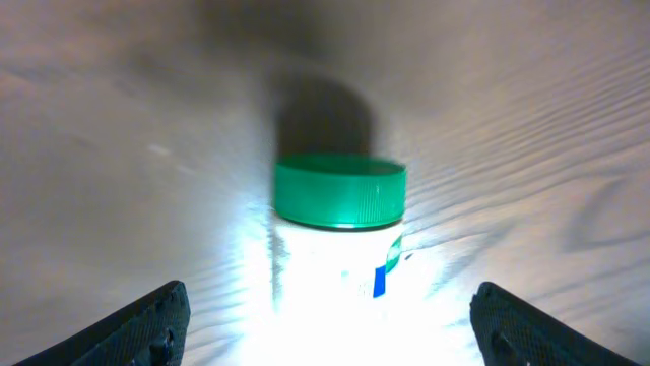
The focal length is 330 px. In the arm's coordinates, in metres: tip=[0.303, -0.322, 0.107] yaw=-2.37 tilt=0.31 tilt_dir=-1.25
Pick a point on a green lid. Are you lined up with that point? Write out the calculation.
Green lid: at (339, 191)
Spot straight below the gripper: (310, 244)
Offset right in the image ~ 0.012 m
Offset up in the image ~ 0.023 m
Image right, in the arm's axes = (cos(yaw), sin(yaw)) = (cos(-2.37), sin(-2.37)) = (-0.717, -0.697)
Image up, in the arm's axes = (-sin(yaw), cos(yaw)) = (0.697, -0.717)
Move = offset right * image right + offset up * image up = 0.012 * (-0.717, -0.697) + 0.023 * (0.697, -0.717) = (0.007, -0.025) m
Goal = tip + move = (0.303, -0.322) + (0.007, -0.025) = (0.310, -0.347) m
Distance to move = sqrt(0.007**2 + (-0.025)**2) = 0.026 m
Lined up (within 0.02 m)? 0.026 >= 0.02, so no
